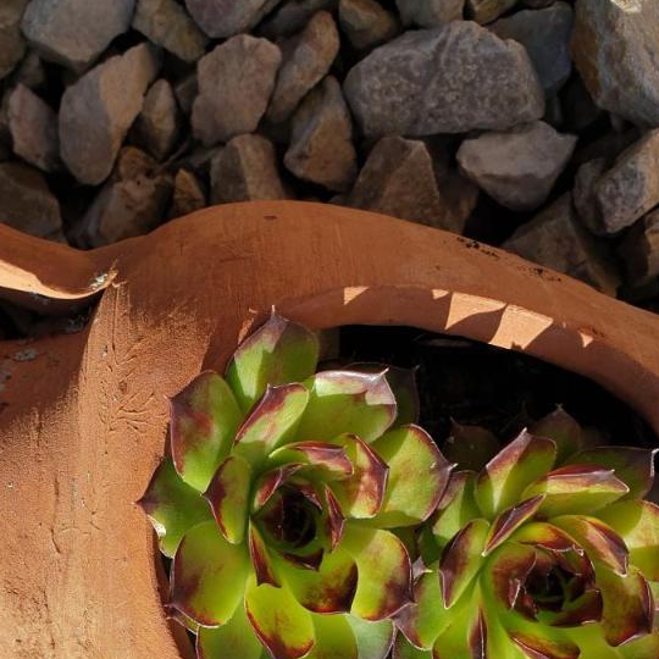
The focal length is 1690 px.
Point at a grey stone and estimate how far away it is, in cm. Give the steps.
Position in the image: (443, 83)
Edge pixels: (344, 90), (537, 78)
Size in the image = √((537 - 344)² + (90 - 78)²) = 193 px
Real size ≈ 5.0 cm
Distance = focal length × real size / size in the image = 1690 × 5.0 / 193 = 43.8 cm
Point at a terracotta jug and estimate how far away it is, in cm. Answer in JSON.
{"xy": [46, 525], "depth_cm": 36.3}
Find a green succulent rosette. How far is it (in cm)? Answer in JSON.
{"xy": [293, 511], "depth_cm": 34.9}
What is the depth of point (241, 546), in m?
0.337
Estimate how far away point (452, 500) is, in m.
0.342
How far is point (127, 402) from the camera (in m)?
0.348
